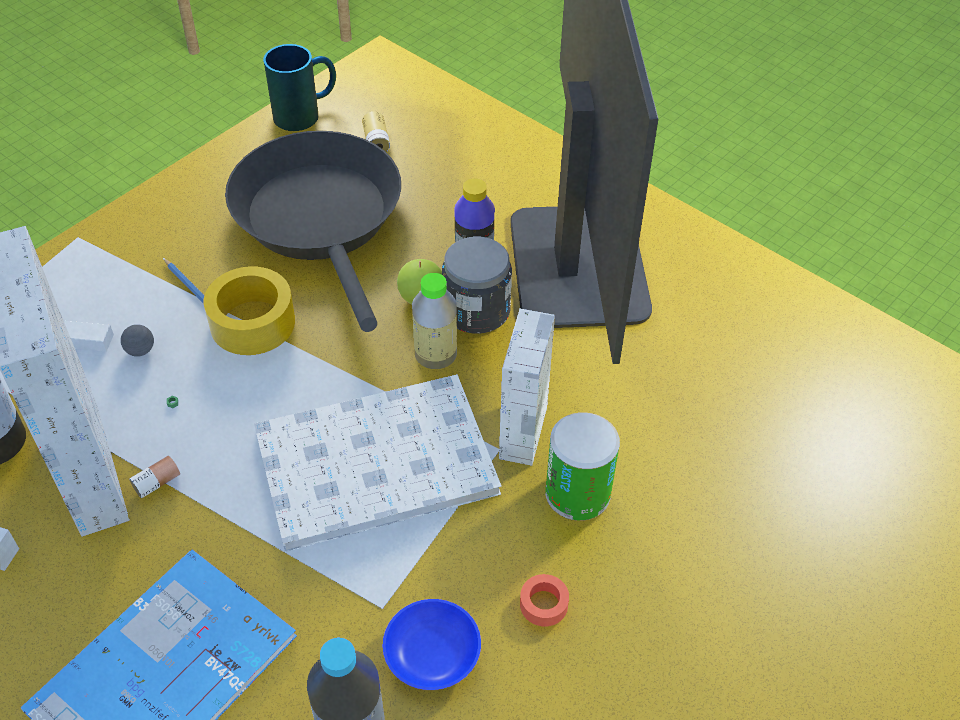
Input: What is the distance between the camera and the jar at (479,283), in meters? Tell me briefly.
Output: Somewhere near 1.39 meters.
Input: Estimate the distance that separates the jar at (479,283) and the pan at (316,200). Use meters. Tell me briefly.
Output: Estimated: 0.35 meters.
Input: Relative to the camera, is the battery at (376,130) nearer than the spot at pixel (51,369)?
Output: nope
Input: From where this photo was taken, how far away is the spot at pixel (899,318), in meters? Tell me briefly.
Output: Somewhere near 2.33 meters.
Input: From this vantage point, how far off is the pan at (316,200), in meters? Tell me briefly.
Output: Approximately 1.62 meters.
